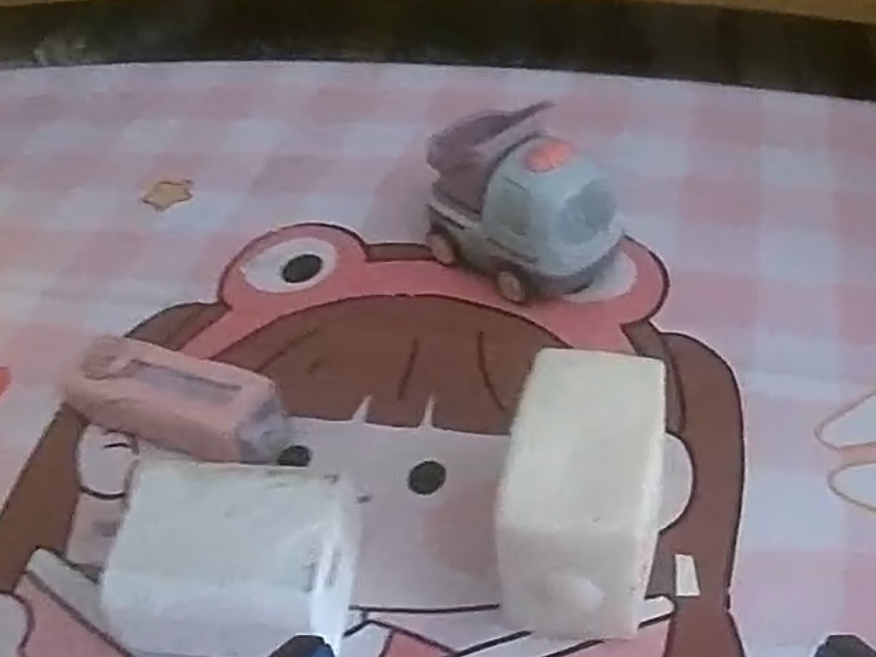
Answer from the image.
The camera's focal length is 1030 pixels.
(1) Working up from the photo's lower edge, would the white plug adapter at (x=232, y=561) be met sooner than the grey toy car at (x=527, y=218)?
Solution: yes
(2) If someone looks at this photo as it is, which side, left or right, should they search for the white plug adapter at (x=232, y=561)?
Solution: left
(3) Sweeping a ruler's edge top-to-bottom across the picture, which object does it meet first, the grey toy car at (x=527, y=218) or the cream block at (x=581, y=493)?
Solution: the grey toy car
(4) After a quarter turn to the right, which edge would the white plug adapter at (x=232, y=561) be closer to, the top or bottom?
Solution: top
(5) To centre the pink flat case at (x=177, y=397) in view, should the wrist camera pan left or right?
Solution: left
